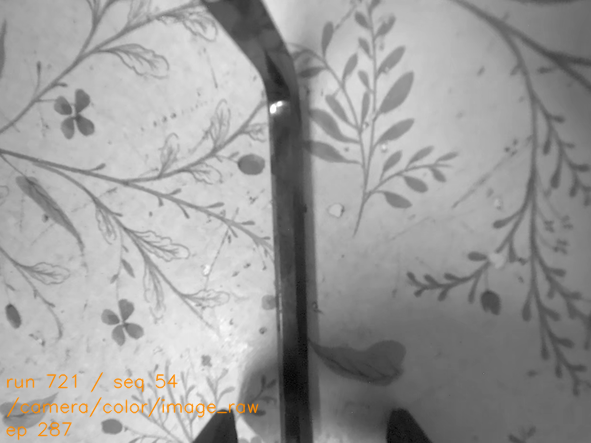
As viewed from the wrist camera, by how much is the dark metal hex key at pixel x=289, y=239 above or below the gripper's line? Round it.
up by 5cm
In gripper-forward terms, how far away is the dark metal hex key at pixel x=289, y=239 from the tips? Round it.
2cm
